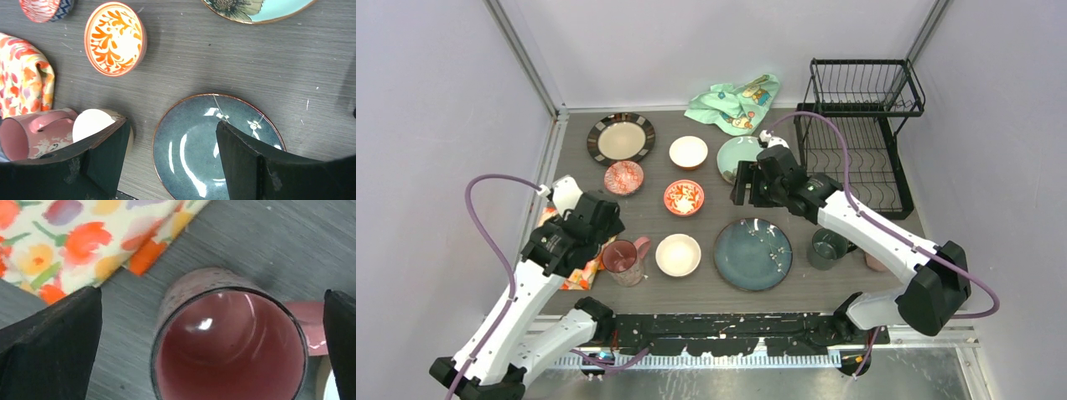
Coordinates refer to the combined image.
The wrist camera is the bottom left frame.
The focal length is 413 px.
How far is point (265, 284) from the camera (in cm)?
34.2
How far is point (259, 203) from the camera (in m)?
0.34
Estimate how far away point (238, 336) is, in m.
0.33
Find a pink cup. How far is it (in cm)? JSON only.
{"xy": [230, 364], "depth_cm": 32.2}
